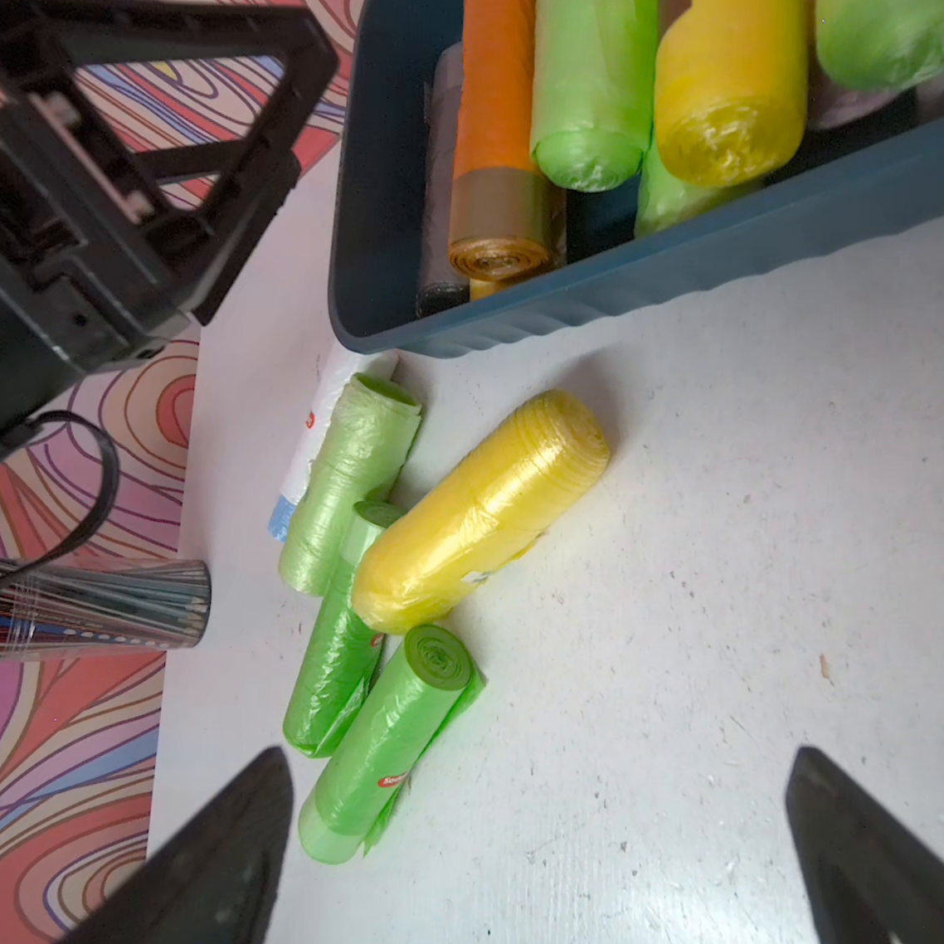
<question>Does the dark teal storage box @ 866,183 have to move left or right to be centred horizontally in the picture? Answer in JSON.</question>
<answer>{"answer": "left"}</answer>
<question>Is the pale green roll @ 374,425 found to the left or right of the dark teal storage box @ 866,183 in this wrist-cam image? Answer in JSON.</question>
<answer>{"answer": "left"}</answer>
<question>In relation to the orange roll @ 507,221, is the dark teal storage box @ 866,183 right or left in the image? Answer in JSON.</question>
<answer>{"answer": "right"}</answer>
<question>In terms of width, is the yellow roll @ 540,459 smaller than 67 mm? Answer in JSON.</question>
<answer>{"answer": true}</answer>
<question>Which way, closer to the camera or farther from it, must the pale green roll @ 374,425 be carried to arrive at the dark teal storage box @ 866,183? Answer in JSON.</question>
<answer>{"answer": "closer"}</answer>
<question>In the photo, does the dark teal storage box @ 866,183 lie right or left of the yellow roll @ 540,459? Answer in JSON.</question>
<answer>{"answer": "right"}</answer>
